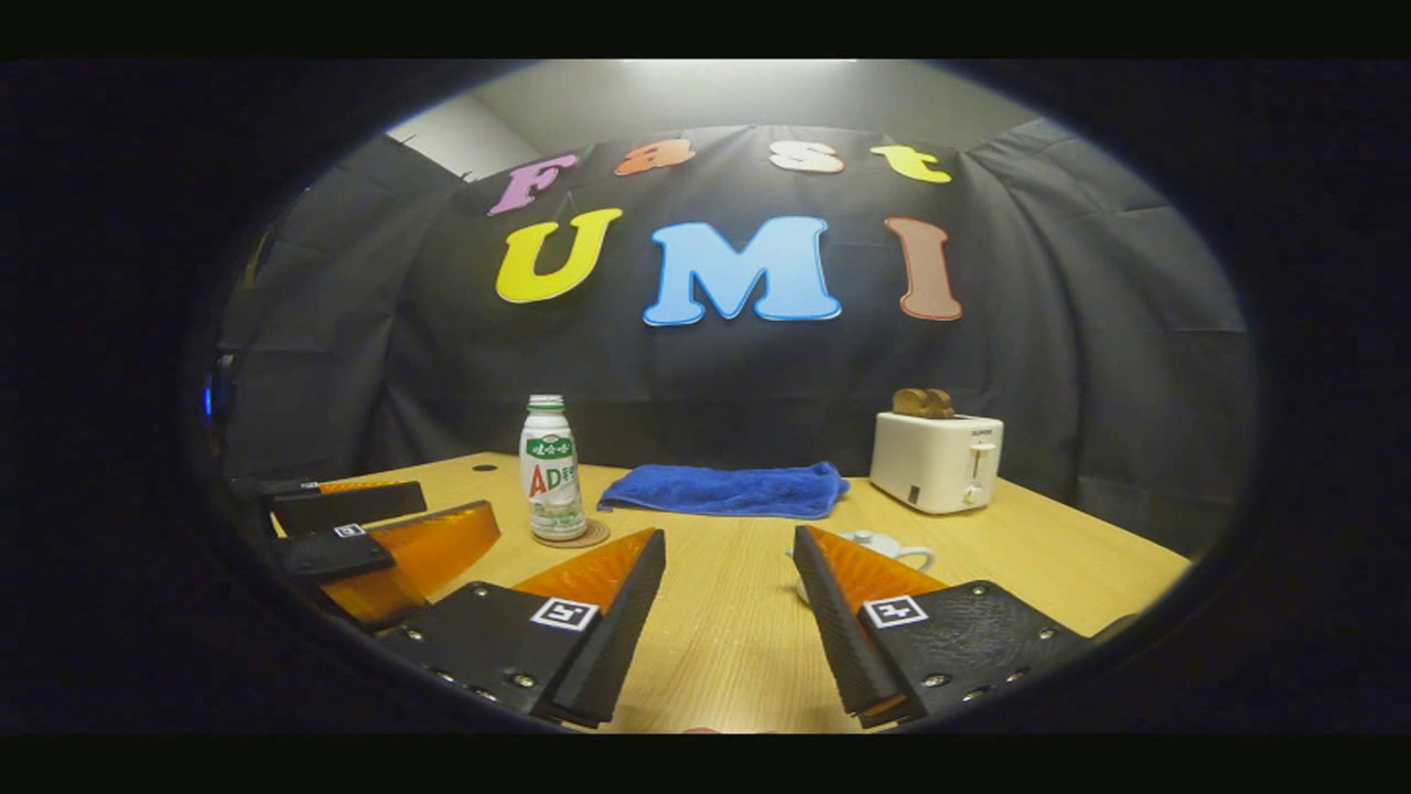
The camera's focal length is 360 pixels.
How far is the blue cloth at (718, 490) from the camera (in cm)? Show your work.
Real span ~ 34.5 cm
Endpoints: (606, 490), (847, 490)
Span in the image = 847 - 606 = 241 px
Depth = focal length * real span / span in the image = 360 * 34.5 / 241 = 51.5 cm
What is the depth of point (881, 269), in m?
0.558
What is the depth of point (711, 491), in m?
0.494
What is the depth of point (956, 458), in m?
0.365
